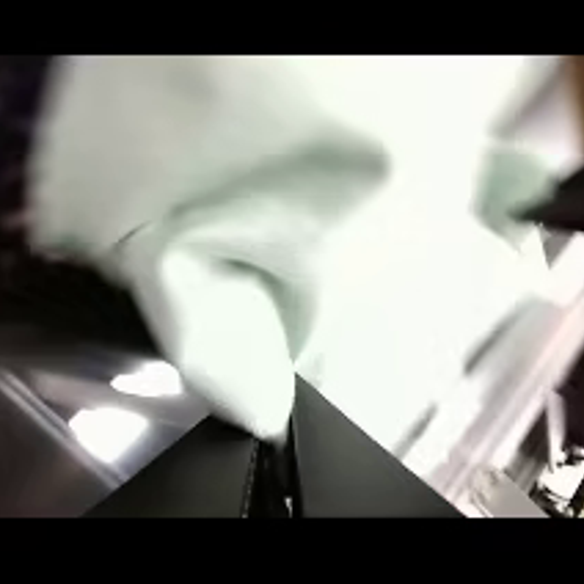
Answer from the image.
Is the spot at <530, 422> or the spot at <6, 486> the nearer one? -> The spot at <6, 486>
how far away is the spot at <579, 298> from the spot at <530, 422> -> Roughly 12.1 centimeters
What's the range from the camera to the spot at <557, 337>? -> Roughly 57.9 centimeters
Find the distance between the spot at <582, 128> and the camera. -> Roughly 45.3 centimeters
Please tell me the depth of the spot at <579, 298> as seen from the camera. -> Roughly 59.3 centimeters
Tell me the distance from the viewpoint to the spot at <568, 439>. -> Roughly 65.2 centimeters
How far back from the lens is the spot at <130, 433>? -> Roughly 23.4 centimeters
